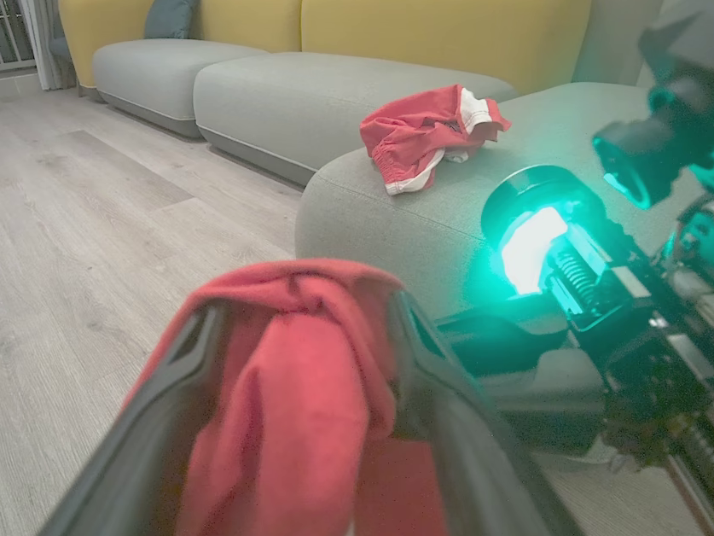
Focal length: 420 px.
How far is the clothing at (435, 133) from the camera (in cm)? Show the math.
Actual size ≈ 11.0 cm
Edges: (416, 94), (449, 160)
Size in pixels = sqrt((449 - 416)^2 + (160 - 94)^2) = 74 px
Depth = focal length * actual size / size in pixels = 420 * 11.0 / 74 = 62.4 cm
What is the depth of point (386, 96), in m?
1.108
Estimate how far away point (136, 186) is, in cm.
159.0
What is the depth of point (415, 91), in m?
1.125
